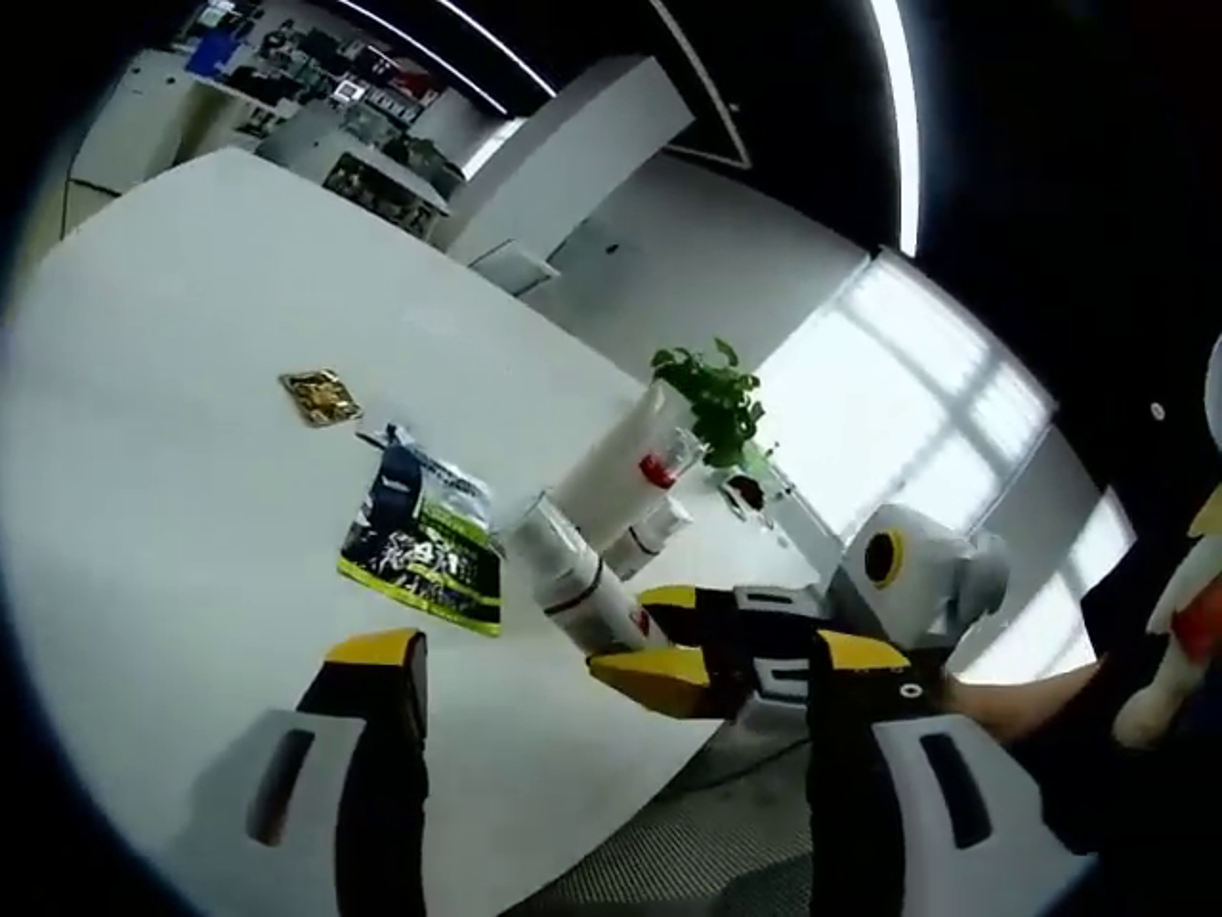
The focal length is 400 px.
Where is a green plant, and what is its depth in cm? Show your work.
Location: (728, 411)
Endpoints: (689, 350), (745, 443)
Span in pixels = sqrt((745 - 689)**2 + (443 - 350)**2) = 109 px
True span ~ 30.9 cm
Distance from the camera = focal length * true span / span in pixels = 400 * 30.9 / 109 = 113.4 cm
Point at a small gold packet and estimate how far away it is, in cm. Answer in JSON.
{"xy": [325, 400], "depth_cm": 26.9}
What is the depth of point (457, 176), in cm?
302.8
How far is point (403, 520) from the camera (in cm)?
25.5
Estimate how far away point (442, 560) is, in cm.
26.0
